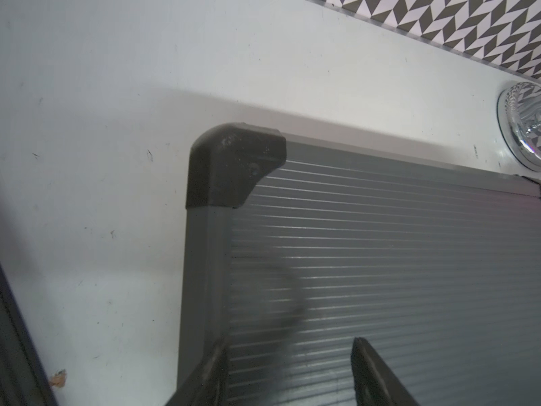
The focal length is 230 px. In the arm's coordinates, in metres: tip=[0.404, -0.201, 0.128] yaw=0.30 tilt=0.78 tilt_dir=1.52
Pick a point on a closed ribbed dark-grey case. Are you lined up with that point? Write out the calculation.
Closed ribbed dark-grey case: at (392, 263)
Spot straight below the gripper: (262, 331)
Gap right in the picture ≈ 0.080 m
Gap up in the picture ≈ 0.031 m
Picture right, in the arm's axes = (cos(yaw), sin(yaw)) = (cos(0.30), sin(0.30)) = (0.955, 0.296)
Picture up, in the arm's axes = (-sin(yaw), cos(yaw)) = (-0.296, 0.955)
Move = gap right * picture right + gap up * picture up = 0.080 * (0.955, 0.296) + 0.031 * (-0.296, 0.955) = (0.067, 0.053) m
Goal = tip + move = (0.404, -0.201) + (0.067, 0.053) = (0.471, -0.148) m
Distance to move = sqrt(0.067^2 + 0.053^2) = 0.085 m
Lined up (within 0.02 m)? 0.085 >= 0.02, so no
